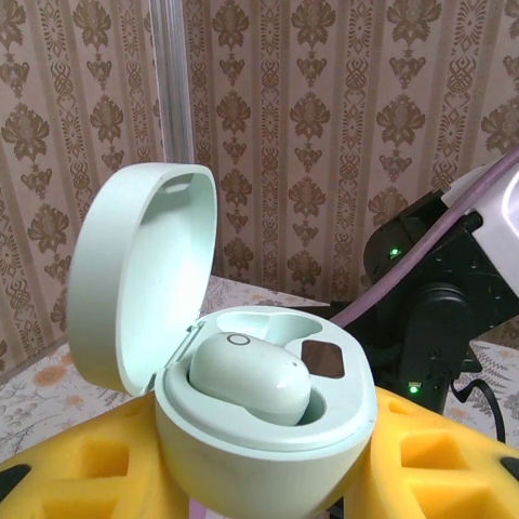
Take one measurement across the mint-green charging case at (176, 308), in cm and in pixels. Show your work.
Physical size ~ 6.0 cm
Endpoints: (90, 208), (337, 495)
Size in pixels = sqrt((337 - 90)**2 + (495 - 208)**2) = 379 px
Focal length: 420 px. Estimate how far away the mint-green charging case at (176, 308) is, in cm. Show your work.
Distance from the camera = focal length * physical size / size in pixels = 420 * 6.0 / 379 = 6.6 cm
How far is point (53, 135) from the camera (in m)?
0.586
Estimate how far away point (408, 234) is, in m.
0.237
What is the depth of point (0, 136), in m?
0.522
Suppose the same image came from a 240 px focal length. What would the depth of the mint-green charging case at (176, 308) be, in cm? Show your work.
Distance from the camera = focal length * physical size / size in pixels = 240 * 6.0 / 379 = 3.8 cm
